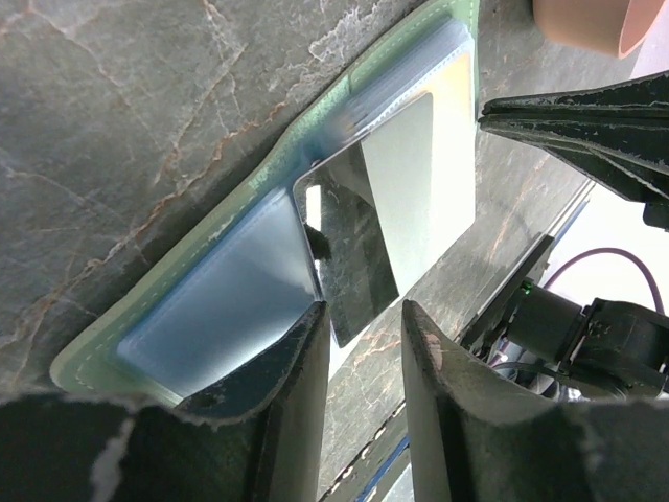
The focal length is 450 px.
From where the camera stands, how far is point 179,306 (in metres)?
0.110

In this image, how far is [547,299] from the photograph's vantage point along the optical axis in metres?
0.416

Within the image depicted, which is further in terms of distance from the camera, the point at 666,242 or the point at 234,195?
the point at 666,242

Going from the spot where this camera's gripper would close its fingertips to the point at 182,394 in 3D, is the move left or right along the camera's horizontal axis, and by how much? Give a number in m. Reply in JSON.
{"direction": "left", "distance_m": 0.050}

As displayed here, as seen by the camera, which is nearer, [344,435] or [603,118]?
[603,118]

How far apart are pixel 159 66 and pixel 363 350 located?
16.5cm

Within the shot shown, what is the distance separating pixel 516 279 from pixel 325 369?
353 millimetres

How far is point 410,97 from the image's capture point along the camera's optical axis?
0.420 ft

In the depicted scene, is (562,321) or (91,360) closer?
(91,360)

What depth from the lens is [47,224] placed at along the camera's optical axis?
86 mm

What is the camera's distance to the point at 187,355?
118 mm

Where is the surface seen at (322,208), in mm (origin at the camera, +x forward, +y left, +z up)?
(127, 3, 12)

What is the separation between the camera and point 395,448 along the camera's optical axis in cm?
34.9

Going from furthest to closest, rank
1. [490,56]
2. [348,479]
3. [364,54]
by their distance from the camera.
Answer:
[348,479]
[490,56]
[364,54]

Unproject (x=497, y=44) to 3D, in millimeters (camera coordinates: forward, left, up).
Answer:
(194, -72, 91)

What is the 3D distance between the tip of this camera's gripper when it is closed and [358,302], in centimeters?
1.3

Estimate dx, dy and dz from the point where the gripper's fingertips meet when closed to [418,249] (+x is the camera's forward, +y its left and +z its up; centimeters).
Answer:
(2.6, -2.3, 2.0)

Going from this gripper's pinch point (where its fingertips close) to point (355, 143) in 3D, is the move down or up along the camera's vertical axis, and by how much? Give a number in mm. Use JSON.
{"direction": "up", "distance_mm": 48}

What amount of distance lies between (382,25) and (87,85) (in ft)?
0.278

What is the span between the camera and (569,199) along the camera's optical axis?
51.1cm

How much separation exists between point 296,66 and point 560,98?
9.9 cm

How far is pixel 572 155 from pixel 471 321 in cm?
22.1

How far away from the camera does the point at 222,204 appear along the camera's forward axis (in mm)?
112

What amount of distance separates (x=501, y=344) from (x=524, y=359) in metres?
0.032

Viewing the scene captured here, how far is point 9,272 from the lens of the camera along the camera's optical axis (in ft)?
0.276

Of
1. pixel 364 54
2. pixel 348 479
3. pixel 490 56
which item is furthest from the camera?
pixel 348 479

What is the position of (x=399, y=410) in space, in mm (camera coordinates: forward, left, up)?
(318, -47, -113)
